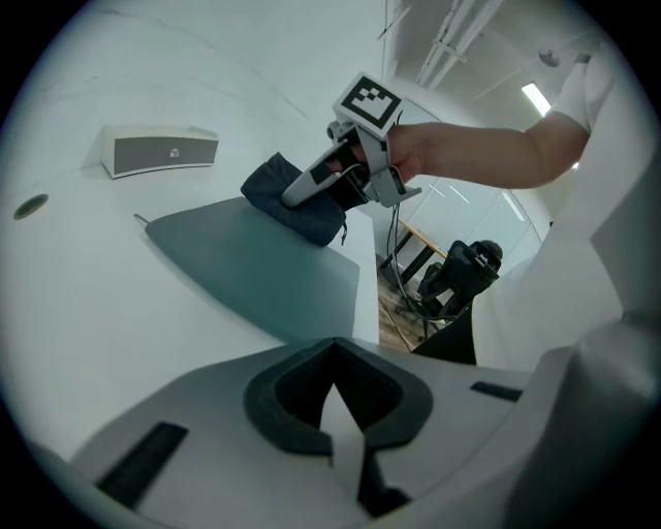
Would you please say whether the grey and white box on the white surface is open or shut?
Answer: The box appears to be shut.
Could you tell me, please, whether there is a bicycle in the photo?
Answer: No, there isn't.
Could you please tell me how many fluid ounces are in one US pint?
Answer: 16 US fluid ounces
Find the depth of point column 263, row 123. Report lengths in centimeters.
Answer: About 44.8 cm.
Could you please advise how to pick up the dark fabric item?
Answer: Pinch a fold of the soft fabric gently but firmly, then lift it slowly.
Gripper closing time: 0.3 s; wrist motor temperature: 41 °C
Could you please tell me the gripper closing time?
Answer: 0.3 s
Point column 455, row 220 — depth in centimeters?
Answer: About 196.0 cm.
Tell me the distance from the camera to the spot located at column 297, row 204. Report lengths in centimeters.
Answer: About 18.6 cm.
